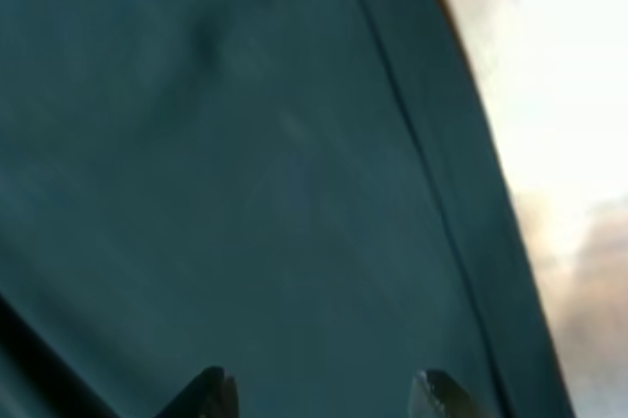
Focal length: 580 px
The distance separating the grey-blue garment at column 144, row 142 from the fingertips is 169 mm.
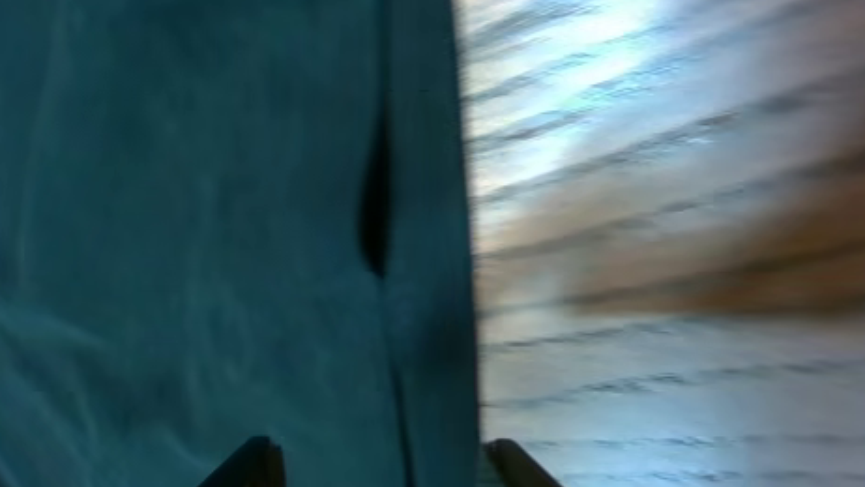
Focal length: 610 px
The distance separating the grey-blue garment at column 107, row 92 from the fingertips is 122 mm.
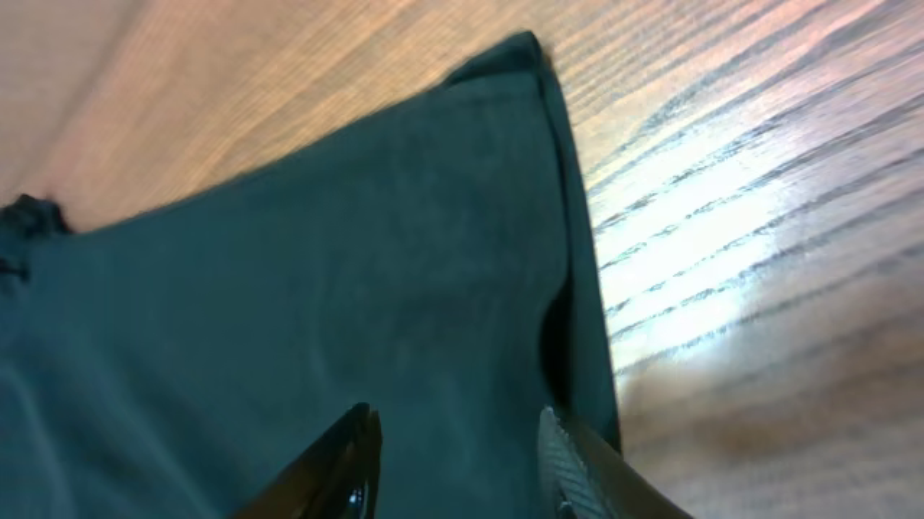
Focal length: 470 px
The distance separating the black cloth at column 370, row 276 from the fingertips is 104 mm.
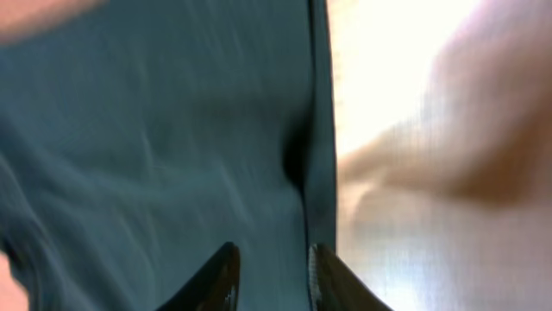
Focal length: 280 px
The distance separating the grey-blue garment at column 167, row 159 from the fingertips is 107 mm.
